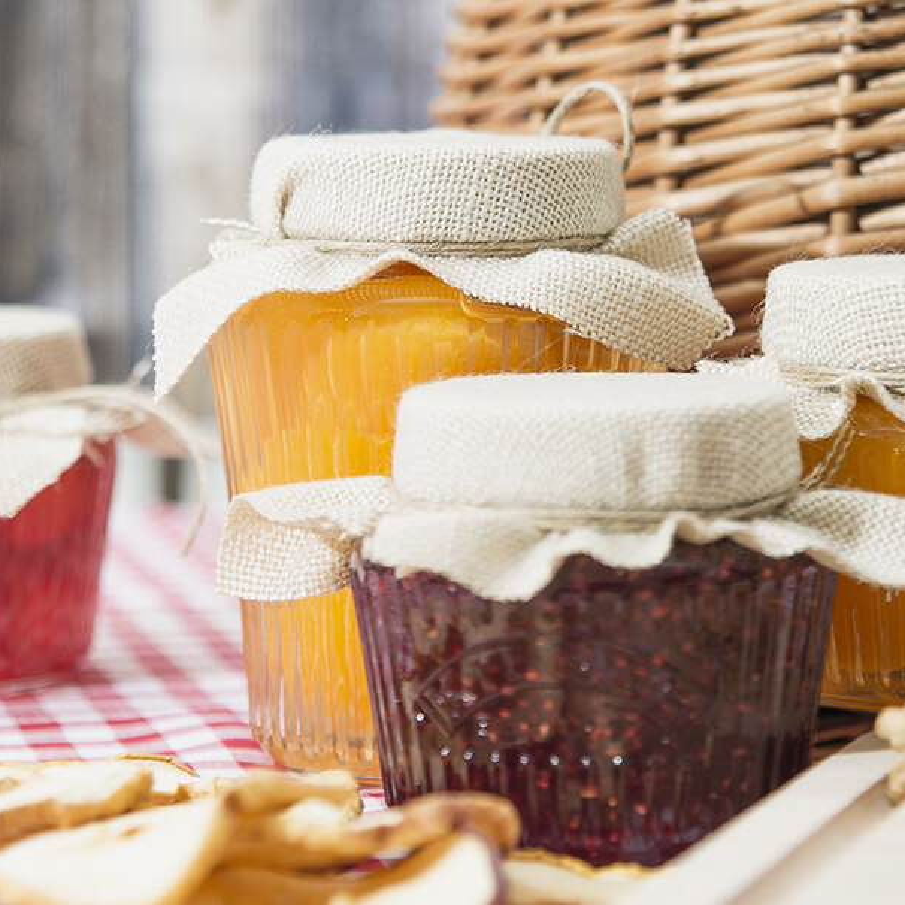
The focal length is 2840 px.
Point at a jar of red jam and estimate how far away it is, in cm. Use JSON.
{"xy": [592, 593], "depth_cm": 54.5}
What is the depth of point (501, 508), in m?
0.548
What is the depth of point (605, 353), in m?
0.638
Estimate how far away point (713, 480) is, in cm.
55.0
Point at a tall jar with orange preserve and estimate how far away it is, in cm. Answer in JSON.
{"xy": [397, 323], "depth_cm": 62.0}
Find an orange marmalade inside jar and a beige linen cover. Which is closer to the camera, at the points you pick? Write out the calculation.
Orange marmalade inside jar: pixel (345, 429), depth ≈ 62.8 cm
Beige linen cover: pixel (590, 490), depth ≈ 54.3 cm
Compare the depths: 54.3 < 62.8
Closer: beige linen cover
